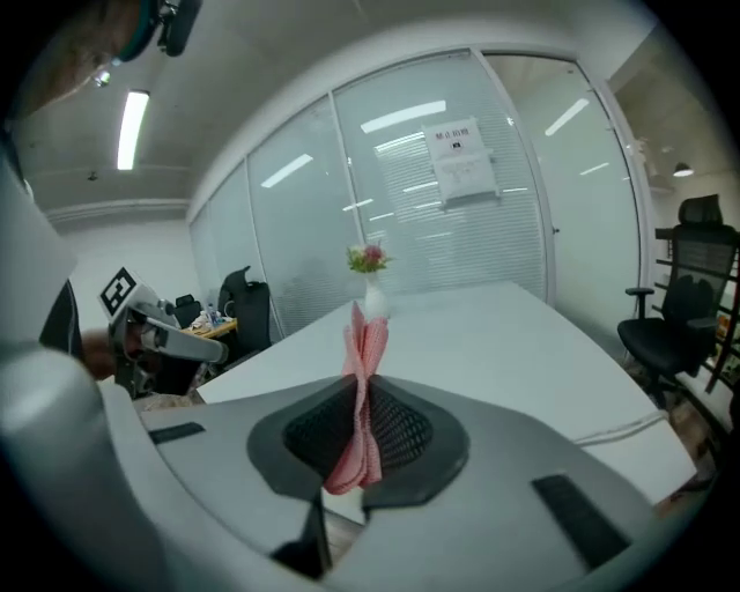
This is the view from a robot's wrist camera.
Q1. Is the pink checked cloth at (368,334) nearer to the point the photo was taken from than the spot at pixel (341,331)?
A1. Yes.

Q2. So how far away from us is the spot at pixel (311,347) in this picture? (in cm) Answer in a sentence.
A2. The depth of the spot at pixel (311,347) is 60.1 cm.

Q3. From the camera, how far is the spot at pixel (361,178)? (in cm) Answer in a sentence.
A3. The estimated depth of the spot at pixel (361,178) from the camera is 108.1 cm.

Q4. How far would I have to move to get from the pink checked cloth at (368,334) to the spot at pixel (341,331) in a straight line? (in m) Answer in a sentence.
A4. The distance of the pink checked cloth at (368,334) from the spot at pixel (341,331) is about 0.623 m.

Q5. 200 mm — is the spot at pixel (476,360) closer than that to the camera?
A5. No.

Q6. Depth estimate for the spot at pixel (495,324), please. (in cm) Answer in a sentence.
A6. In this image, the depth of the spot at pixel (495,324) is roughly 46.1 cm.

